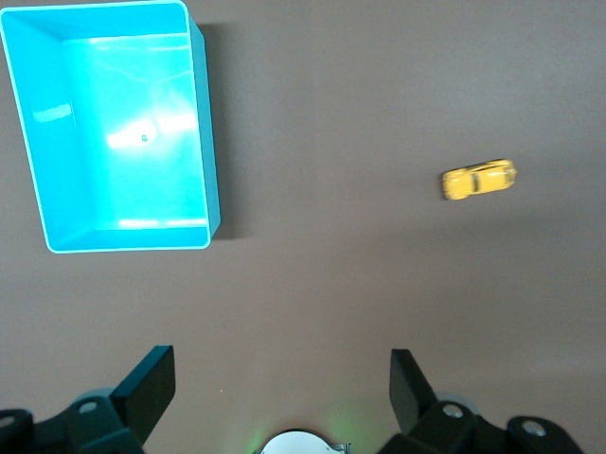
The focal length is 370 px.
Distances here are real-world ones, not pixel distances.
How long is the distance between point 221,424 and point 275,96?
614mm

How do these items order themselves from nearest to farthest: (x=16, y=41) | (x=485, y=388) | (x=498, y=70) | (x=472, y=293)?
(x=16, y=41) → (x=498, y=70) → (x=472, y=293) → (x=485, y=388)

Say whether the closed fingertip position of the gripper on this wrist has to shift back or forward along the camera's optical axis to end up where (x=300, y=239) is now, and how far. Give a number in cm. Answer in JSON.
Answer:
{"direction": "forward", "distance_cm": 45.5}

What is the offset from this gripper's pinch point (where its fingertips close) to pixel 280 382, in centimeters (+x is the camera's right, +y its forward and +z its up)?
(-3.7, 52.1, -22.2)

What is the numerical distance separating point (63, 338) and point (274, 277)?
411mm

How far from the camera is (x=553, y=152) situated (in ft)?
1.899

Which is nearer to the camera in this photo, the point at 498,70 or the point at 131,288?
the point at 498,70

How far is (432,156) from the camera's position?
1.915 ft

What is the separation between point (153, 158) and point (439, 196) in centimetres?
47.0

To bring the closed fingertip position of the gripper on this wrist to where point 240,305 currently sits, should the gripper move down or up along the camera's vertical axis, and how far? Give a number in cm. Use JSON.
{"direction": "down", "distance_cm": 7.0}

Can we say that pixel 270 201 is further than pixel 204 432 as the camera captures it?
No

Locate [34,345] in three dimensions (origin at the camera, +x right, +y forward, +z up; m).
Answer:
(-0.505, 0.676, -0.213)

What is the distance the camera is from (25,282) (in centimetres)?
64.7

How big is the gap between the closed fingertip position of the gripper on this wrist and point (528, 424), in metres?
0.097

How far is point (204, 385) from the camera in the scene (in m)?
0.689

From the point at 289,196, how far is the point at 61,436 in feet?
1.699

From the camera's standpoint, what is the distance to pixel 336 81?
1.835 ft

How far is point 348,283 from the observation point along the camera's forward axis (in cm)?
63.6

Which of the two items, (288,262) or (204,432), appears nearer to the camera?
(288,262)

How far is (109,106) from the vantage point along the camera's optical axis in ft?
1.889

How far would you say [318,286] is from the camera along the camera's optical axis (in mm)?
638

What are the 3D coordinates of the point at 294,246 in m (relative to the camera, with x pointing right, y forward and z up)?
(-0.020, 0.622, -0.026)

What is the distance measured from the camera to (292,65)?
55.5 centimetres

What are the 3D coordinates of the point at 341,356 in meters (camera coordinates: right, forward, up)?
(0.065, 0.669, -0.229)

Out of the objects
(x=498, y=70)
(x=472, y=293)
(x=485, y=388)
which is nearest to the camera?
(x=498, y=70)

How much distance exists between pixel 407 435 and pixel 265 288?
562 millimetres

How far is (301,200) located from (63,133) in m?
0.382
